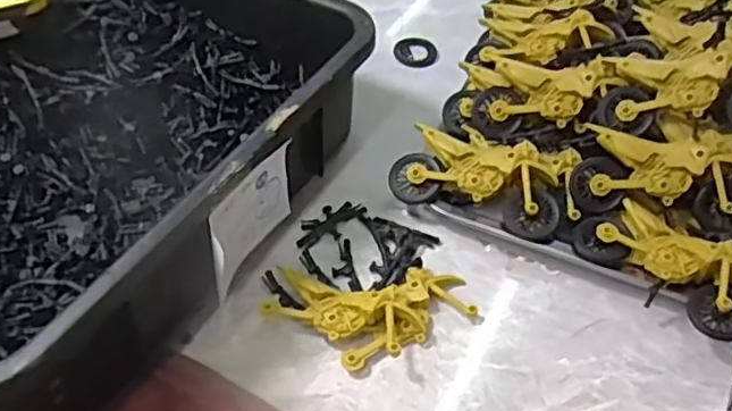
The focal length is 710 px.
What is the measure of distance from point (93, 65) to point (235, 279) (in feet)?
0.666

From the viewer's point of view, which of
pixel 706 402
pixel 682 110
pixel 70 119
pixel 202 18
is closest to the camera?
pixel 706 402

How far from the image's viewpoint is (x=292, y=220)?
20.07 inches

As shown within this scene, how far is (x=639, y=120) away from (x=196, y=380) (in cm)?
34.0

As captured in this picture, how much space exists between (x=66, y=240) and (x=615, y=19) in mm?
454

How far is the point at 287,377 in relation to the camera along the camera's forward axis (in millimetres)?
429

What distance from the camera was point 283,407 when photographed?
1.367 feet

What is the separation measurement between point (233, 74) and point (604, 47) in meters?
0.287

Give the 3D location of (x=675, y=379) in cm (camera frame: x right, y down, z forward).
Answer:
(19.2, 10.8, 43.1)

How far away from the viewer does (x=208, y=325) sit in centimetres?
45.1

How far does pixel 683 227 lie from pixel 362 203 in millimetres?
227

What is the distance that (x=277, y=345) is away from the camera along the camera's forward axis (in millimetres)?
444

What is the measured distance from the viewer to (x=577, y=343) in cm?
45.0

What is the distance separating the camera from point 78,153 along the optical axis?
52.5 cm

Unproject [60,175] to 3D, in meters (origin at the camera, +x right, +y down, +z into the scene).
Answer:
(-0.215, -0.021, 0.515)

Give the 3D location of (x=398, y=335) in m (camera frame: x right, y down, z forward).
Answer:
(0.021, 0.081, 0.443)

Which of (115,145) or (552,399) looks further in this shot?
(115,145)

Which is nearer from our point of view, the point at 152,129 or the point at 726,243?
the point at 726,243

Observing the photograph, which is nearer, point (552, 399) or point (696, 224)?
point (552, 399)

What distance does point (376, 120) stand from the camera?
0.584 metres

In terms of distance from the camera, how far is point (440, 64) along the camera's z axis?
64.9cm

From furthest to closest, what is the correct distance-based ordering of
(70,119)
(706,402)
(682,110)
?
1. (70,119)
2. (682,110)
3. (706,402)

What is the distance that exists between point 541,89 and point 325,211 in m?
0.179
